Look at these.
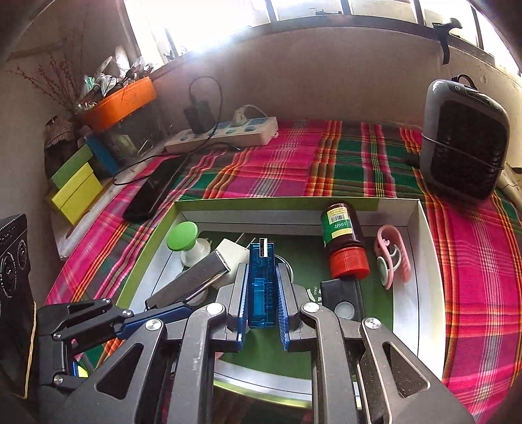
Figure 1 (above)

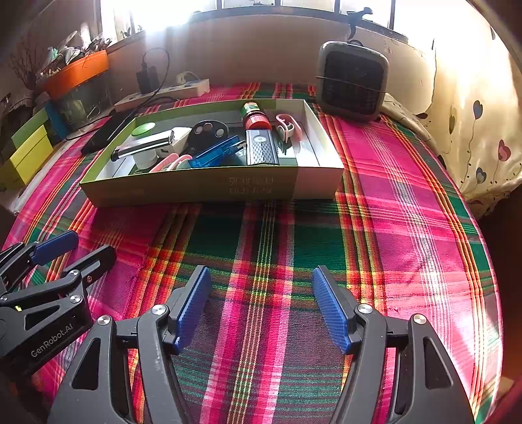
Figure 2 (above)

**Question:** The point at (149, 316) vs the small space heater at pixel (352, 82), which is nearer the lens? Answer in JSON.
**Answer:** {"result": "point at (149, 316)"}

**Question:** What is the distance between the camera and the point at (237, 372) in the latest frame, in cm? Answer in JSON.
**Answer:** {"result_cm": 8.7}

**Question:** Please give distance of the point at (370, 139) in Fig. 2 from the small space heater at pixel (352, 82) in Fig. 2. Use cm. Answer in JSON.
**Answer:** {"result_cm": 10.0}

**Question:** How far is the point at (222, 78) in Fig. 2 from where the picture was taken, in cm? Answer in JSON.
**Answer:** {"result_cm": 42.0}

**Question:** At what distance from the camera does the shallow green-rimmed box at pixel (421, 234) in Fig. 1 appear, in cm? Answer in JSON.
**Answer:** {"result_cm": 11.9}

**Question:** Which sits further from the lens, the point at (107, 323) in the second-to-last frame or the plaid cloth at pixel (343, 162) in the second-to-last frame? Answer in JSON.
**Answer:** {"result": "plaid cloth at pixel (343, 162) in the second-to-last frame"}

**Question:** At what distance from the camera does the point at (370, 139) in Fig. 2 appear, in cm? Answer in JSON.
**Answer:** {"result_cm": 24.4}

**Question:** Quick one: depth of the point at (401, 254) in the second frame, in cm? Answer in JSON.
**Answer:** {"result_cm": 13.1}

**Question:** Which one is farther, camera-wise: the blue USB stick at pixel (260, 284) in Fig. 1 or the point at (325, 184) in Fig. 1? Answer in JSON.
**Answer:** {"result": "point at (325, 184) in Fig. 1"}

